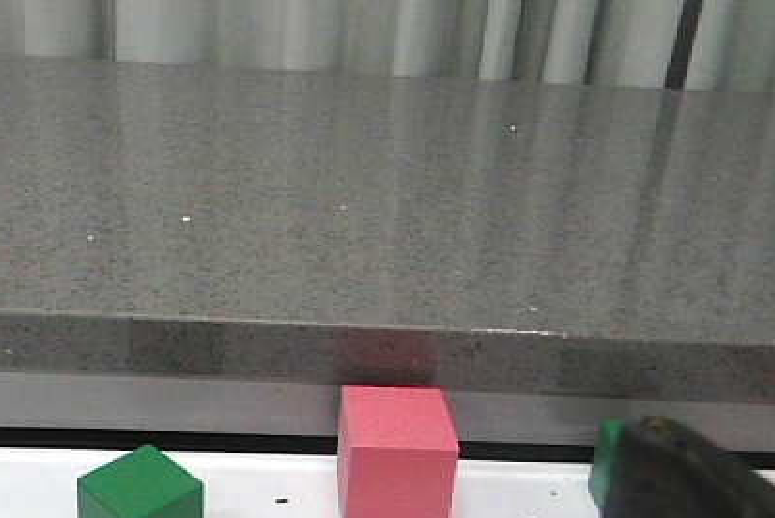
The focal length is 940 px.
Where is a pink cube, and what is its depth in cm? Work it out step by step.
Position in the image: (395, 432)
Endpoints: (339, 461), (454, 461)
Size in pixels = 454 − 339 = 115 px
Physical size ≈ 6.2 cm
Depth = focal length × physical size / size in pixels = 940 × 6.2 / 115 = 50.7 cm
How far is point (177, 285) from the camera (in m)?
0.593
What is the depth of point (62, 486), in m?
0.557
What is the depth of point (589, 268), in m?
0.649
